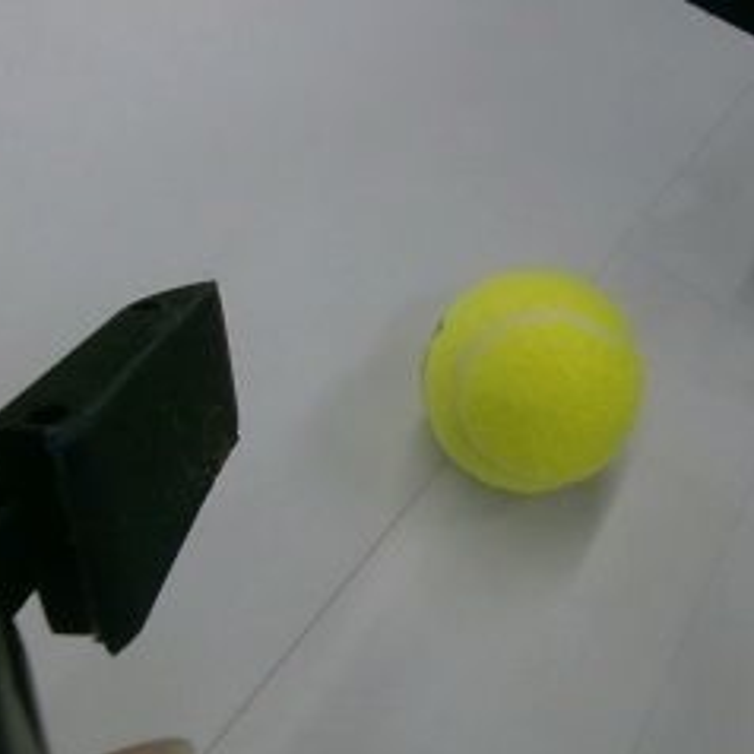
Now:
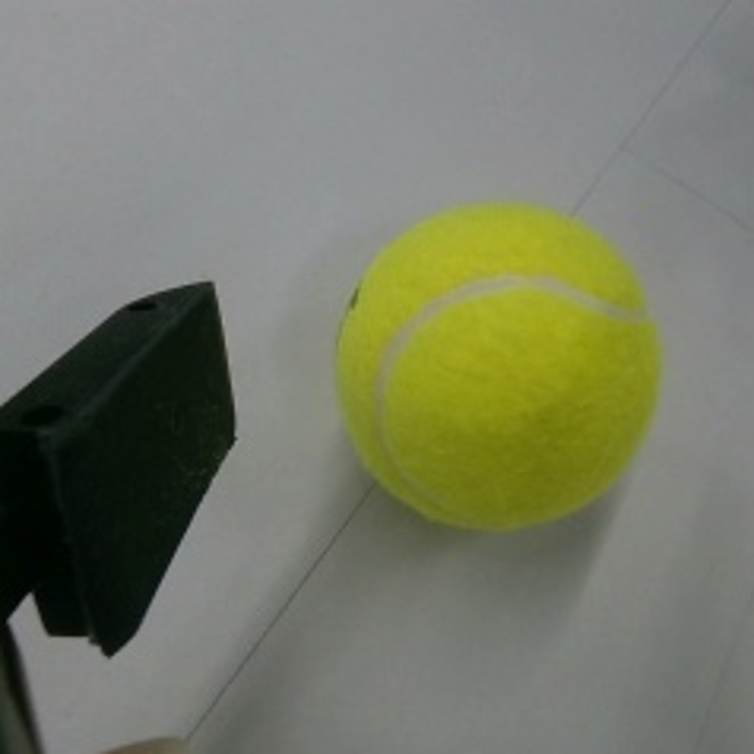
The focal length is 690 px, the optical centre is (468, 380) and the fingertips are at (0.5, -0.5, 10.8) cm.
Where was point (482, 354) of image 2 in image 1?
[527, 356]
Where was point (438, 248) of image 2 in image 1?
[498, 294]
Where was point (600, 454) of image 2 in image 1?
[602, 427]
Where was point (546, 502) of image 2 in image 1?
[565, 458]
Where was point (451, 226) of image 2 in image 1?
[506, 281]
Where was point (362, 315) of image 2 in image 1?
[447, 335]
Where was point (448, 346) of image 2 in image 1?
[505, 351]
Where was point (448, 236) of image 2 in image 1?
[504, 286]
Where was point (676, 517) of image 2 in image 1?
[660, 506]
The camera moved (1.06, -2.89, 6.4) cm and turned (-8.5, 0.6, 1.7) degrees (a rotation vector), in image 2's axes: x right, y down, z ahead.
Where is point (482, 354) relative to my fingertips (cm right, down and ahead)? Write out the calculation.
Same point in image 1: (527, 356)
Lens distortion: small
With the camera's turn undone = (527, 356) rotated by (8.5, -0.6, -1.7) degrees = (518, 251)
Parallax in y = 251 - 354 = -103 px
Pixels from centre = 251 - 380 = -129 px
Depth = (focal length × move down - pixels from centre × move ahead) / parallax = (690 × (-2.89) - (-129) × 6.4) / (-103) = (-1994.1 - (-825.6)) / (-103) = -1168.5 / (-103) = 11.3 cm
Right of the camera = (x - centre x) × depth / focal length = (482 - 468) × 11.3 / 690 = 0.2 cm
Down from the camera = (y - centre y) × depth / focal length = (354 - 380) × 11.3 / 690 = -0.4 cm
From the fingertips = (right, down, depth) - fingertips = (0.2, -0.4, 11.3) - (0.5, -0.5, 10.8) = (-0.3, 0.1, 0.5) cm
Between the fingers? yes
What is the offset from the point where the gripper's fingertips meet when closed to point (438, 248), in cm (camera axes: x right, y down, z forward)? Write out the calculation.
Same point in image 1: (498, 294)
Lens distortion: small
With the camera's turn undone = (498, 294) rotated by (8.5, -0.6, -1.7) degrees = (487, 187)
Parallax in y = 187 - 248 = -61 px
Pixels from centre = 187 - 380 = -193 px
Depth = (focal length × move down - pixels from centre × move ahead) / parallax = (690 × (-2.89) - (-193) × 6.4) / (-61) = (-1994.1 - (-1235.2)) / (-61) = -758.9 / (-61) = 12.4 cm
Right of the camera = (x - centre x) × depth / focal length = (438 - 468) × 12.4 / 690 = -0.5 cm
Down from the camera = (y - centre y) × depth / focal length = (248 - 380) × 12.4 / 690 = -2.4 cm
From the fingertips = (right, down, depth) - fingertips = (-0.5, -2.4, 12.4) - (0.5, -0.5, 10.8) = (-1.0, -1.9, 1.6) cm
Between the fingers? no
